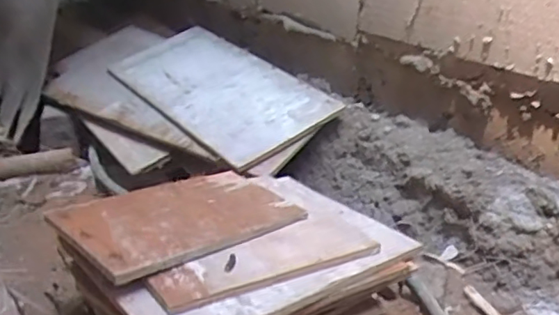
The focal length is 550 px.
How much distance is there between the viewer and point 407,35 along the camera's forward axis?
3.838 feet

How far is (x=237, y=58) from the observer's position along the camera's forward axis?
150.0 cm

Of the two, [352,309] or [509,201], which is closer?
[352,309]

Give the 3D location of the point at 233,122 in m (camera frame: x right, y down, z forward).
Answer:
(-0.107, -0.081, 1.267)

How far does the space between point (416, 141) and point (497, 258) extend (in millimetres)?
299

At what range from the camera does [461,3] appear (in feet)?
3.457

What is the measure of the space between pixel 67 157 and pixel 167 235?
92.2cm

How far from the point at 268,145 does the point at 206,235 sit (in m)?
0.532

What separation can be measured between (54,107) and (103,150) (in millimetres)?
217

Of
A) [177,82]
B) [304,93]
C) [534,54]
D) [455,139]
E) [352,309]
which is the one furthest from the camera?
[177,82]

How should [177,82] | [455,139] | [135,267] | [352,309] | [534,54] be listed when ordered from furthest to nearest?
[177,82], [455,139], [534,54], [352,309], [135,267]

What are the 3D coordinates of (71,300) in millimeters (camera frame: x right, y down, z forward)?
(-326, 224, 860)

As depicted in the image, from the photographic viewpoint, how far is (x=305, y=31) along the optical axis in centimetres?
137.6

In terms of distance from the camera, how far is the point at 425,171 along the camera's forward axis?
1.158 meters

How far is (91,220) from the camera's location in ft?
2.385

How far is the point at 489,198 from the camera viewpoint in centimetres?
105.6

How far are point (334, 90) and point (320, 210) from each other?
57.6cm

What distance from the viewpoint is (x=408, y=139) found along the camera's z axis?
120.2 cm

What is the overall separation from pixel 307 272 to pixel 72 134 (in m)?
1.058

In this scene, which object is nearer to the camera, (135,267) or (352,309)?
(135,267)

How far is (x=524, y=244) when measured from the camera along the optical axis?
38.98 inches

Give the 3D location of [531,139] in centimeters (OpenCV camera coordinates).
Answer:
(47.9, -3.5, 103.9)

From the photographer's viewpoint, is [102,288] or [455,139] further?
[455,139]
